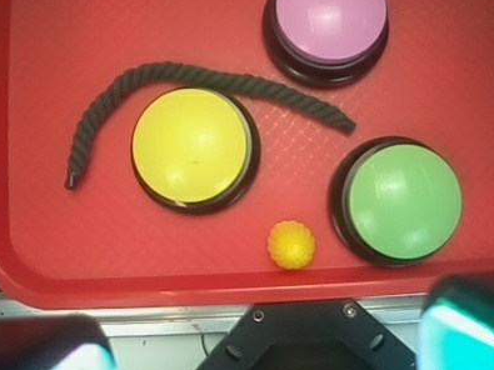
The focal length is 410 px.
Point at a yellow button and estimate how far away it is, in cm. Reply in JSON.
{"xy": [194, 146], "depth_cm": 25.1}
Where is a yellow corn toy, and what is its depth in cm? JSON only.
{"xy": [292, 243], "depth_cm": 26.0}
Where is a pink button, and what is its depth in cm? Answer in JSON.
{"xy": [332, 14], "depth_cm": 26.2}
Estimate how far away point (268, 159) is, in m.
0.29
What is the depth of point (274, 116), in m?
0.29
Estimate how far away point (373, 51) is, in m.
0.27
